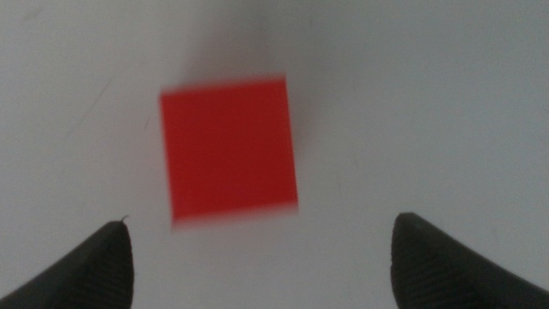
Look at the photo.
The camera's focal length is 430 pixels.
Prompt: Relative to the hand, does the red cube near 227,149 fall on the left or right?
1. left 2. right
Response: 1

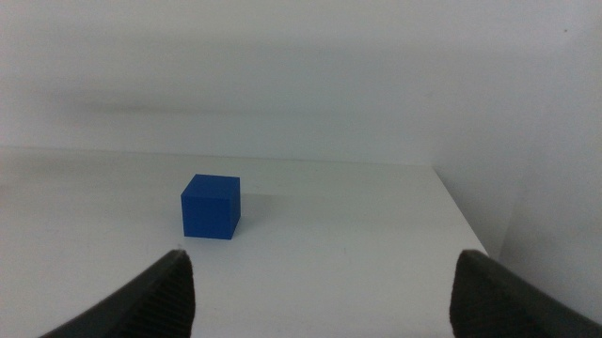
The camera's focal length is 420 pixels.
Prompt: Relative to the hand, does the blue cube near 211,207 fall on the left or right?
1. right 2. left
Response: 2

